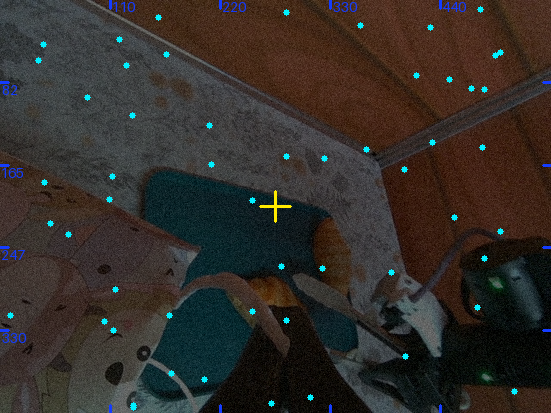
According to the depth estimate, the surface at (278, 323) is 7.9 cm from the camera.
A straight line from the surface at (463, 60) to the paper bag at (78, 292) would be 79.1 cm long.
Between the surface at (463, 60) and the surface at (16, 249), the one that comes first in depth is the surface at (16, 249).
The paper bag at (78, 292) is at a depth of 14.3 cm.
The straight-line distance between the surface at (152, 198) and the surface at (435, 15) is 56.6 cm.
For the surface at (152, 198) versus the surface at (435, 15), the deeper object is the surface at (435, 15).
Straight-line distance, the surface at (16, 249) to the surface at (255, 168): 44.7 cm.
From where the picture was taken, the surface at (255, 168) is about 57.8 cm away.
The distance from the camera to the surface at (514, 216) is 72.7 cm.
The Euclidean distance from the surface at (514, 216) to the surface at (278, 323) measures 83.2 cm.
